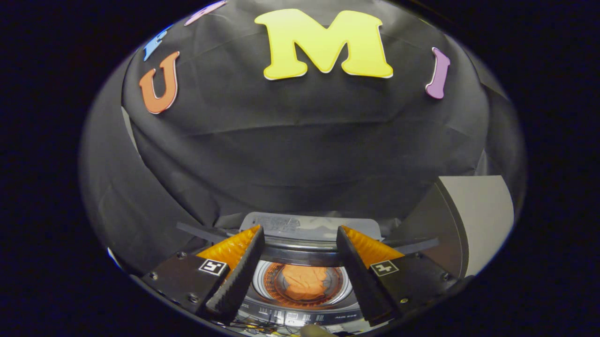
[request] Tell me the distance between the camera and the point at column 279, row 223. Use a full sentence.
[reply] The point at column 279, row 223 sits 32.5 centimeters from the camera.
[request] Tell me the distance between the camera and the black cloth wall at column 300, row 150. Use a full sentence.
[reply] The black cloth wall at column 300, row 150 sits 52.4 centimeters from the camera.
[request] Tell me the distance between the camera and the point at column 211, row 198. Use a full sentence.
[reply] The point at column 211, row 198 sits 80.2 centimeters from the camera.
[request] Tell me the distance between the camera and the point at column 357, row 97. Use a full sentence.
[reply] The point at column 357, row 97 sits 37.4 centimeters from the camera.
